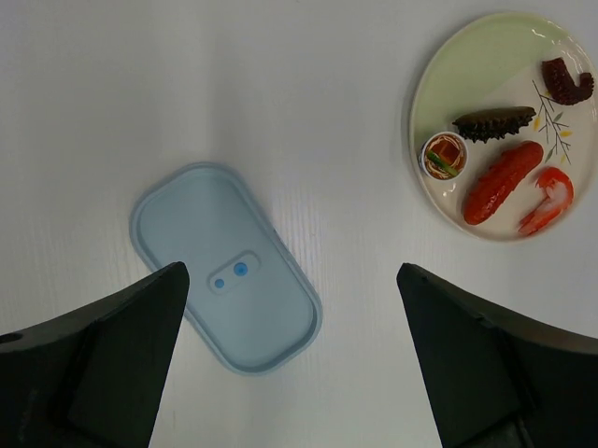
If an outpainting tool extended the scene outward past the blue lid at (x=254, y=307), away from the shrimp at (x=553, y=181), which border would grow, right or left?
=> left
Suppose a robot drags the plate at (x=487, y=67) a little to the right. Relative to the image, is that toward the centre or away from the centre?
=> away from the centre
If the photo were rotated 90 degrees clockwise, which would be further right: the small round cup at (x=458, y=137) or the blue lid at (x=254, y=307)?
=> the small round cup
Should someone who says the shrimp at (x=553, y=181) appears left of the gripper in the wrist camera view be corrected?
=> yes
Going by the picture, should the small round cup at (x=458, y=137) be shifted left or right to make it less off-centre?
=> left
Do you agree or disagree: the gripper isn't to the left of the small round cup at (x=458, y=137) in the wrist camera image.
=> disagree
